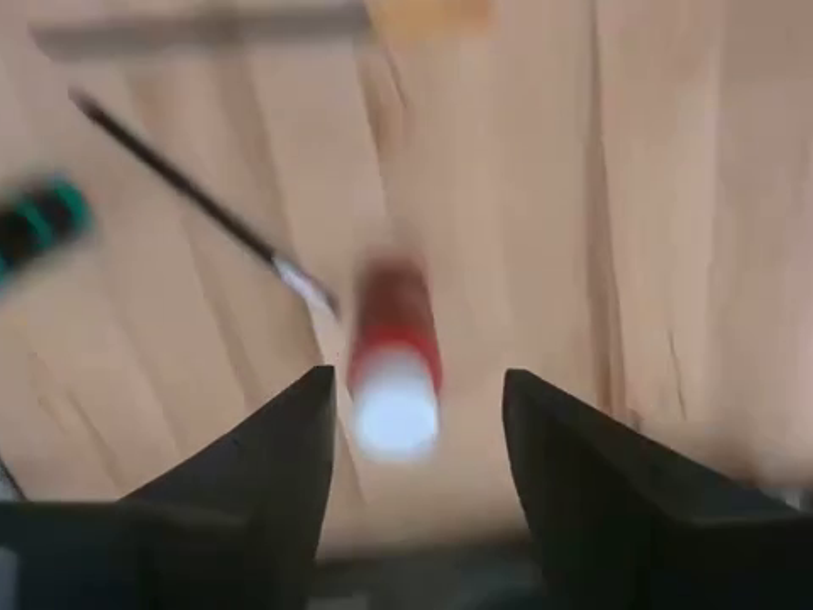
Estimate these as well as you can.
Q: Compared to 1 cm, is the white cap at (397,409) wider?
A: yes
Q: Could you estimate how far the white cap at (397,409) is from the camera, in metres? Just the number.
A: 0.168
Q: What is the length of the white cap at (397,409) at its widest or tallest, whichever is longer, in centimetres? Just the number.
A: 3.6
